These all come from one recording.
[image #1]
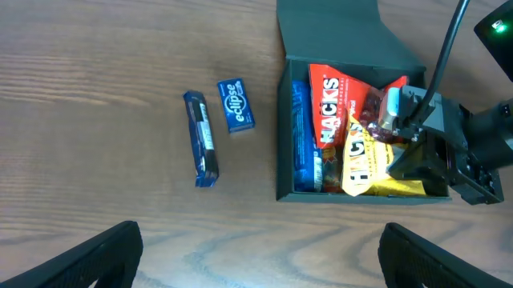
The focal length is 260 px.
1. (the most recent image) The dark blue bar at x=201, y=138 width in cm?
The real width of the dark blue bar at x=201, y=138 is roughly 3.0 cm.
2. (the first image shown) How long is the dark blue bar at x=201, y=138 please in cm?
The longest measurement of the dark blue bar at x=201, y=138 is around 13.9 cm.
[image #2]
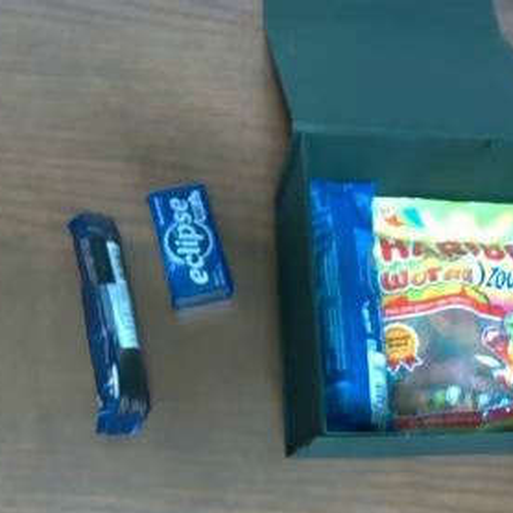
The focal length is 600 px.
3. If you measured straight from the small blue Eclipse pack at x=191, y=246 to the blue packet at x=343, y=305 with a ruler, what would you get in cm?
Taking depth into account, the small blue Eclipse pack at x=191, y=246 and the blue packet at x=343, y=305 are 10.3 cm apart.
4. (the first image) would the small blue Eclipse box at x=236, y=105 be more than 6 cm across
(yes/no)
no
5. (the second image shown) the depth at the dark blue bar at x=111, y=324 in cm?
The dark blue bar at x=111, y=324 sits 35.1 cm from the camera.
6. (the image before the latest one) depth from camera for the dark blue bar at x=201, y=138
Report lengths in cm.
The camera is separated from the dark blue bar at x=201, y=138 by 35.0 cm.
